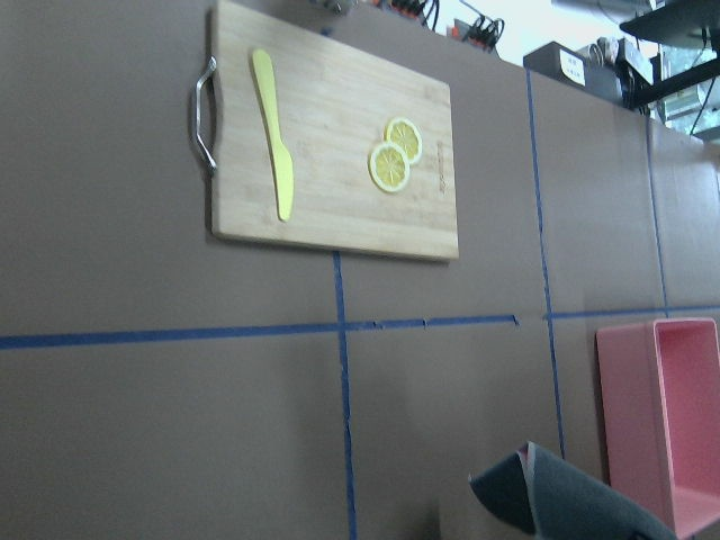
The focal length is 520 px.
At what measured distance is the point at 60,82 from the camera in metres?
0.446

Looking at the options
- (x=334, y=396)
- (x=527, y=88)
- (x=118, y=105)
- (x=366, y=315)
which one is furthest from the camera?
(x=527, y=88)

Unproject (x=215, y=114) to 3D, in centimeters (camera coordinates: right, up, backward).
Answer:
(-14.5, 15.9, -52.4)

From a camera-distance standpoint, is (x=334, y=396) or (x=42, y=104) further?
(x=334, y=396)

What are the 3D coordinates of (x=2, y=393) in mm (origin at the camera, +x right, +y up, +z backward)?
(-273, -92, -397)

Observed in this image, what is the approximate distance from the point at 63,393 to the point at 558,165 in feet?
2.598

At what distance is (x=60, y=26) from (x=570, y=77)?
898mm

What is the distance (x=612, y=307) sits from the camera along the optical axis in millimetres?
937

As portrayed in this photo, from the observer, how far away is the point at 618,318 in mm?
943

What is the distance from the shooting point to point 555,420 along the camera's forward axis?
0.795 m

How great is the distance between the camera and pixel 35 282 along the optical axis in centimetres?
41.9

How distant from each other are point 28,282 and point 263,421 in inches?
9.53

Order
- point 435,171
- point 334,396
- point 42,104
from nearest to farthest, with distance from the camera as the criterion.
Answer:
point 42,104
point 334,396
point 435,171

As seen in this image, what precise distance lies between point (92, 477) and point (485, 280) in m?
0.529

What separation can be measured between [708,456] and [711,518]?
0.129 metres

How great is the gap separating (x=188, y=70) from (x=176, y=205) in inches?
5.45

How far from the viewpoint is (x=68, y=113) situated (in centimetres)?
44.7

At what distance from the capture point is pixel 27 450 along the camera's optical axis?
40.2 cm

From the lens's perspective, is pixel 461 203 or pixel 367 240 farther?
pixel 461 203

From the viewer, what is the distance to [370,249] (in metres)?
0.606

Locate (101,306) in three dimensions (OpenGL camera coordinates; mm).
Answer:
(-220, -29, -445)

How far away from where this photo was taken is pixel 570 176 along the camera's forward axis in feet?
2.975
